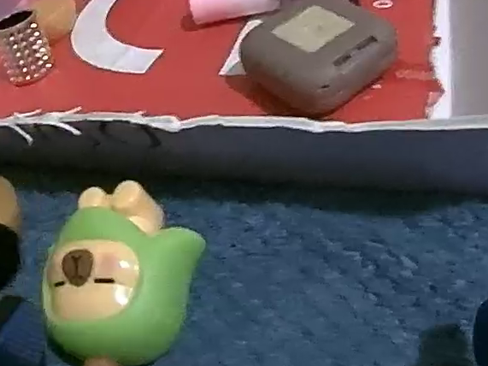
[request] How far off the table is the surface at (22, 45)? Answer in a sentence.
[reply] Measured up from the table, the surface at (22, 45) is at 2.2 centimeters.
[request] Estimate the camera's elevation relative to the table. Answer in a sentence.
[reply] The camera is 12.8 centimeters above the table.
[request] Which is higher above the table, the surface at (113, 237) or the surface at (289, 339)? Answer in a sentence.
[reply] Of the surface at (113, 237) and the surface at (289, 339), the surface at (113, 237) is higher.
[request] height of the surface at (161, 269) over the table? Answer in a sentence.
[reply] The surface at (161, 269) is 2.3 centimeters above the table.
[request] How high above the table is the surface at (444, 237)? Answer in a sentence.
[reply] Relative to the table, the height of the surface at (444, 237) is 0.0 centimeters.
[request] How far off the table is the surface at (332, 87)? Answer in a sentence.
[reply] Measured up from the table, the surface at (332, 87) is at 1.5 centimeters.
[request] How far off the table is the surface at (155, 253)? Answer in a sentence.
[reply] Relative to the table, the height of the surface at (155, 253) is 2.5 centimeters.
